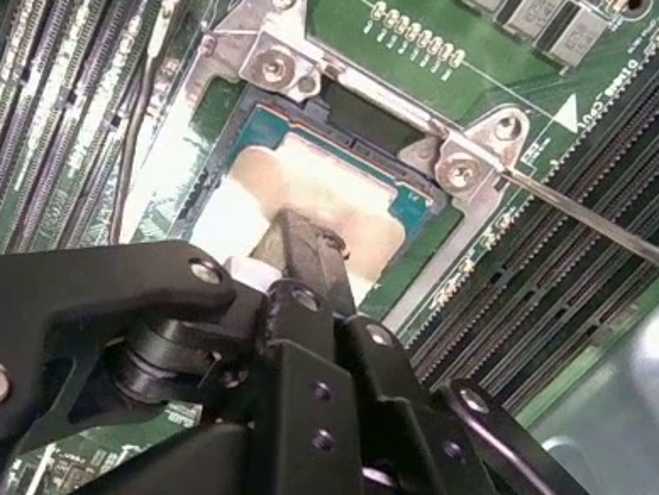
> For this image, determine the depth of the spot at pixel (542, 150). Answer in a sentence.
I'd say 157 mm.
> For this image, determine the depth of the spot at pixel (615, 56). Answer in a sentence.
I'd say 148 mm.
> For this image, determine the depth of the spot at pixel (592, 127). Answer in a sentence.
I'd say 156 mm.
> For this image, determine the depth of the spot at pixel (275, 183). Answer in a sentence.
I'd say 148 mm.
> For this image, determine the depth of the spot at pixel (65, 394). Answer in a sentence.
I'd say 92 mm.
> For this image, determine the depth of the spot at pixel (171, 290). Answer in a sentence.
I'd say 99 mm.
